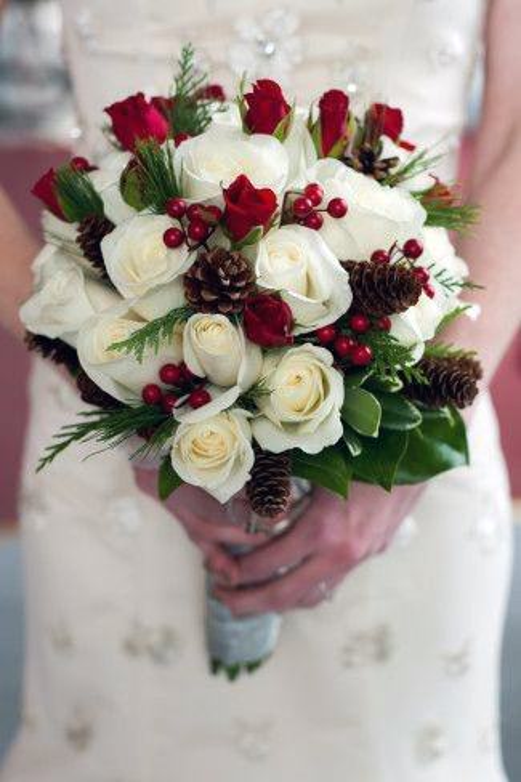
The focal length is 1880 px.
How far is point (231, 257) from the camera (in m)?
0.999
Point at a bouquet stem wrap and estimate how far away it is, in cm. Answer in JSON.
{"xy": [254, 628], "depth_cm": 128.9}
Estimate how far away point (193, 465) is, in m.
1.023
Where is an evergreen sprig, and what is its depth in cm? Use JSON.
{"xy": [103, 428], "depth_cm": 105.3}
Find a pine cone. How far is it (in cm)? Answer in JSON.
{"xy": [382, 287], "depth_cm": 100.3}
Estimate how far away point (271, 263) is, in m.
1.006
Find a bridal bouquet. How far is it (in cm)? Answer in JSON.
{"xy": [257, 302], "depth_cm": 100.8}
